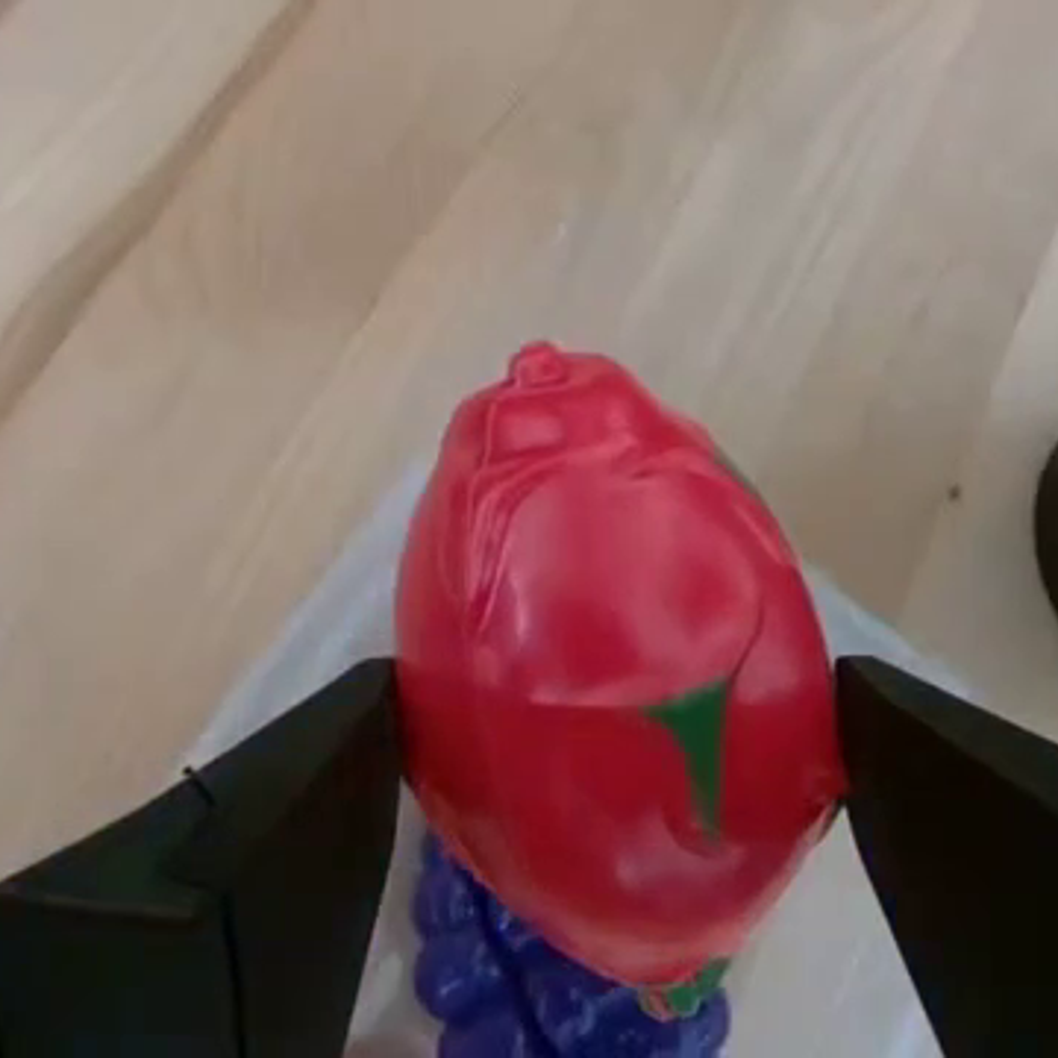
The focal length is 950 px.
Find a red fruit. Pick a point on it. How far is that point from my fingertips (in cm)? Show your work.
Where the fingertips would meet: pixel (613, 694), depth ≈ 10.9 cm
Red fruit: pixel (621, 753), depth ≈ 8.4 cm
Ahead = object depth - fingertip depth = 8.4 - 10.9 = -2.5 cm
Right of the fingertips ≈ -0.2 cm
Down from the fingertips ≈ 0.1 cm
Total distance = √(ahead² + right² + down²) = √((-2.5)² + (-0.2)² + 0.1²) = 2.5 cm
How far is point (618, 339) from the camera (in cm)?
21.7
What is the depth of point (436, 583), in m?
0.09
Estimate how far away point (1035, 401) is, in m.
0.25
